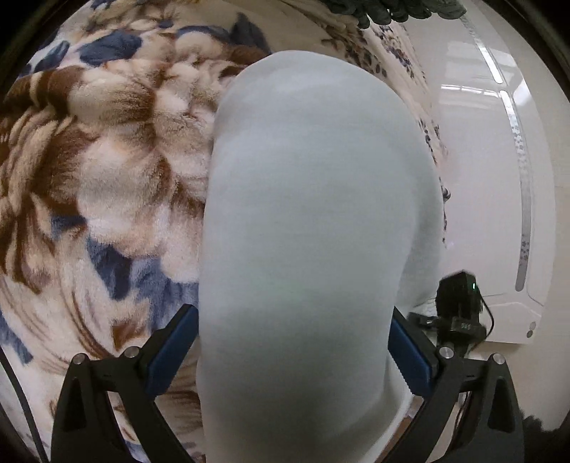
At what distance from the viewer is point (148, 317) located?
119 millimetres

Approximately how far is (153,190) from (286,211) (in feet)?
0.309

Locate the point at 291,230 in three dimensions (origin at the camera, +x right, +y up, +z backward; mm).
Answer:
(2, 4, -90)

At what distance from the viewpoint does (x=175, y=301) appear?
0.134 metres

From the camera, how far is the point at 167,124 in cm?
11.4

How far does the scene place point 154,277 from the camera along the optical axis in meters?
0.125

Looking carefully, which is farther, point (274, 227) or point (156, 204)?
point (156, 204)

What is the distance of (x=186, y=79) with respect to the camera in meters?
0.116

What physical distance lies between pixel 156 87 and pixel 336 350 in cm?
19.3

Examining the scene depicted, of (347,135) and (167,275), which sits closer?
(347,135)

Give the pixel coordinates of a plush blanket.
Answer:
(106, 185)

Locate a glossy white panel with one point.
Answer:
[499, 177]

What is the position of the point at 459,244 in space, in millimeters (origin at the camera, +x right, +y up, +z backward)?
(558, -7, -544)

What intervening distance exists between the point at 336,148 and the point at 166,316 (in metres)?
0.146

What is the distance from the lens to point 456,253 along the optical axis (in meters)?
0.551

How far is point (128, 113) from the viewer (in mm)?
95

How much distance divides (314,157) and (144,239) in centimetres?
11.3

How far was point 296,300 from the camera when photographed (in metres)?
0.084
